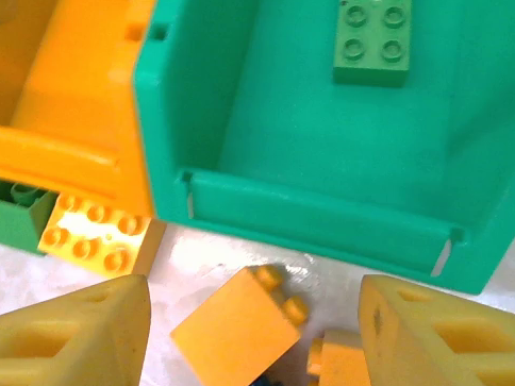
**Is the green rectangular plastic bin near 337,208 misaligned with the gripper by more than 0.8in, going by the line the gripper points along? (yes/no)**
Yes

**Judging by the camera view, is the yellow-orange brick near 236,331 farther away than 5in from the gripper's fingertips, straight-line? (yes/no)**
No

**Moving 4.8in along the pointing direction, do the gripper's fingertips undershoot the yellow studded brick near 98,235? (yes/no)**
No

